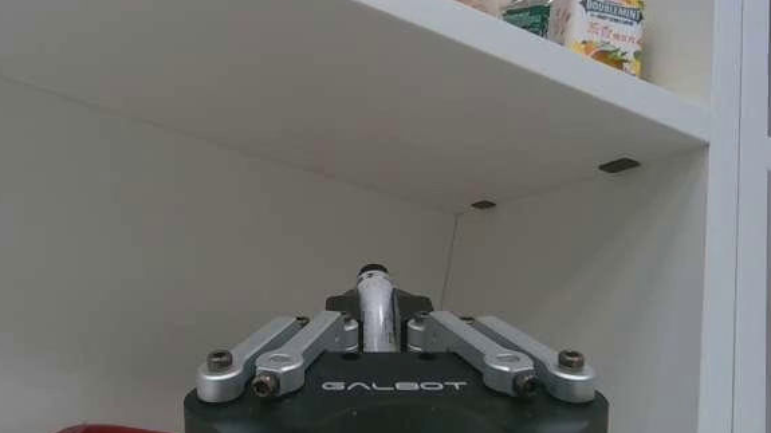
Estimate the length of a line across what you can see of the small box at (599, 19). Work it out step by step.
Physical size ≈ 5.0 cm
Opposite edges: (552, 12), (643, 27)
Apparent size = √((643 − 552)² + (27 − 12)²) = 92 px
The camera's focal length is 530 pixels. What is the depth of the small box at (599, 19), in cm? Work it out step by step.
Distance from the camera = focal length × physical size ÷ apparent size = 530 × 5.0 ÷ 92 = 28.8 cm
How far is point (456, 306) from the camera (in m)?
0.418
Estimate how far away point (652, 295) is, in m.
0.248
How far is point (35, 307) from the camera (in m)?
0.350
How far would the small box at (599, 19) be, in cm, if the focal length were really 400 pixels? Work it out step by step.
Distance from the camera = focal length × physical size ÷ apparent size = 400 × 5.0 ÷ 92 = 21.7 cm
